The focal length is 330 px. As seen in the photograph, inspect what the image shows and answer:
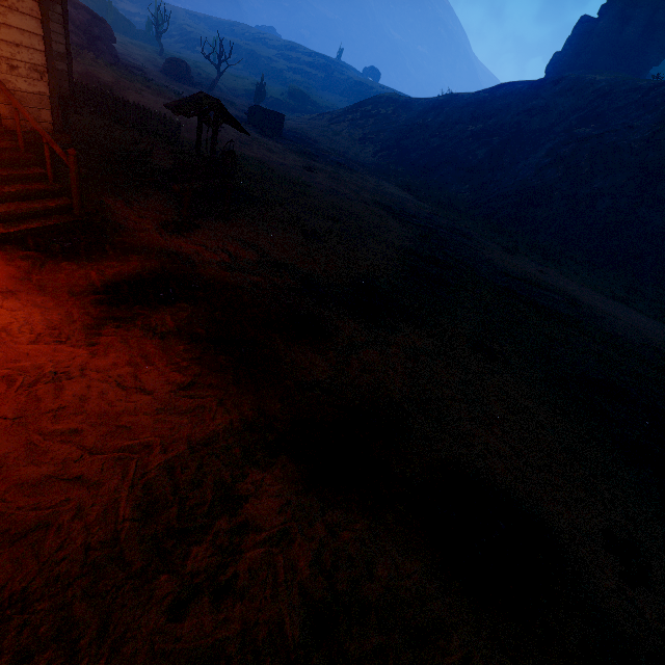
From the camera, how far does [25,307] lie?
377cm

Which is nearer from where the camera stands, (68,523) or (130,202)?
(68,523)

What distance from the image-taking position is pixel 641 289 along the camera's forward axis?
16.3m

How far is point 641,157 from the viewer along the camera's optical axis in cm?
2144

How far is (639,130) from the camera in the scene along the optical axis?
22672 mm

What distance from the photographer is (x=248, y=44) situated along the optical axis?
237 feet

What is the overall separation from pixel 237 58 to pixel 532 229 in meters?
76.0

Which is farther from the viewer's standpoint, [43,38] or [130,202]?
[130,202]

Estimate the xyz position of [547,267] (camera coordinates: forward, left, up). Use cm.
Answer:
(1617, -1044, 316)

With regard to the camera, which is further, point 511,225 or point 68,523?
point 511,225

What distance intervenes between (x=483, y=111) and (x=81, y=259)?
44.4 meters

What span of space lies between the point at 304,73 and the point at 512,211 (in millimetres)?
70529

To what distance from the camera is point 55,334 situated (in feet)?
11.7

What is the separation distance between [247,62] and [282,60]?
8.03 meters

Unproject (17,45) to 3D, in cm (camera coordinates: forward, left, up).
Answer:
(530, 502, 458)

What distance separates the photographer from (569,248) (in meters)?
19.9

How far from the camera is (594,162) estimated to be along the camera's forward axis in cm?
2273

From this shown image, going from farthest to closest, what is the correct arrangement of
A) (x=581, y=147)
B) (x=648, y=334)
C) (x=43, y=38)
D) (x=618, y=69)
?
(x=618, y=69), (x=581, y=147), (x=648, y=334), (x=43, y=38)

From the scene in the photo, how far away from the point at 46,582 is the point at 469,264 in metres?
12.7

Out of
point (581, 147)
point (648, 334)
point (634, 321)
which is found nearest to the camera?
point (648, 334)

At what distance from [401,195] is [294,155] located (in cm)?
790

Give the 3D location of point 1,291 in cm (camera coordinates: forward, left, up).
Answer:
(387, 385, 48)

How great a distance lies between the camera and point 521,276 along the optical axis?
12.9m
